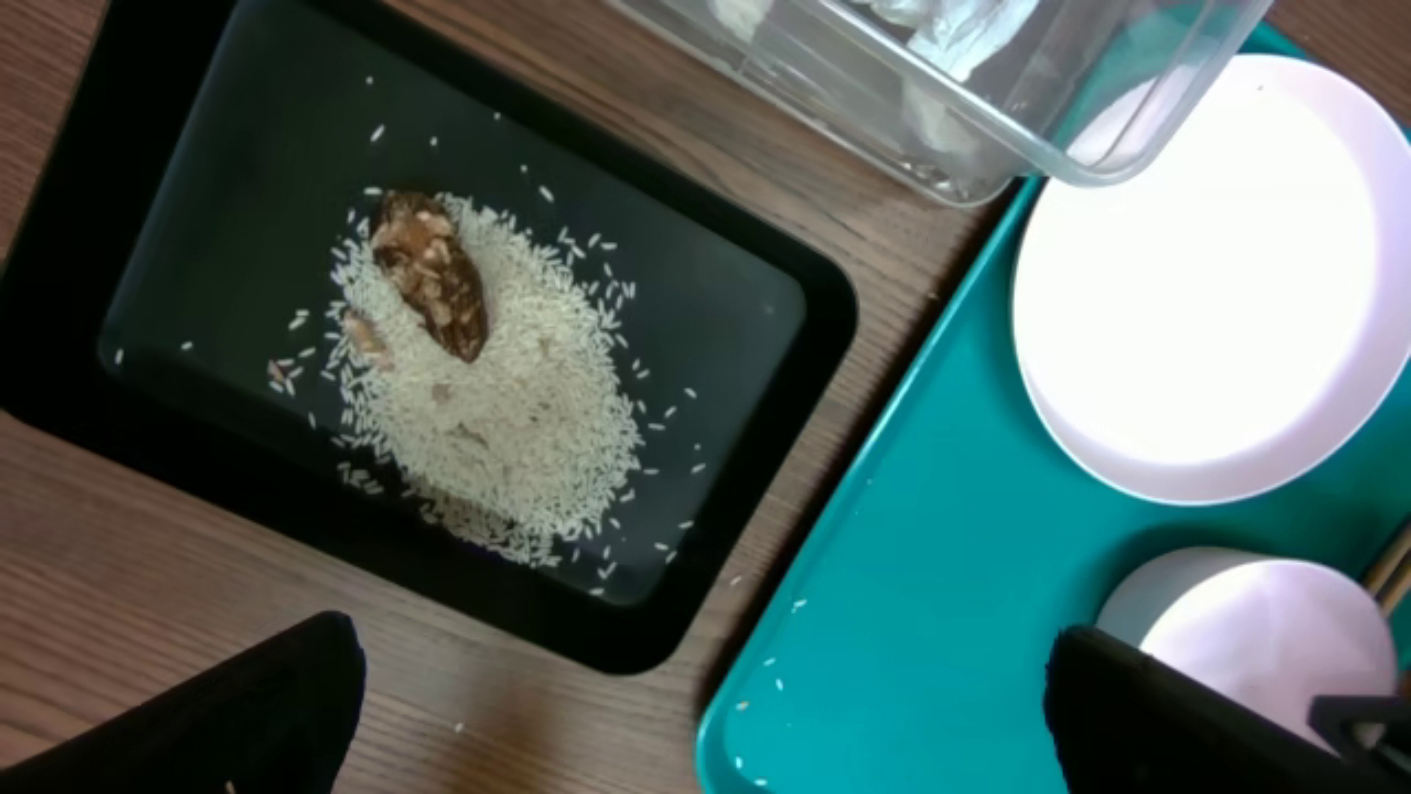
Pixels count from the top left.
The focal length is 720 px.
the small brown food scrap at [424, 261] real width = 0.028 meters
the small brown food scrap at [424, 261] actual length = 0.069 meters
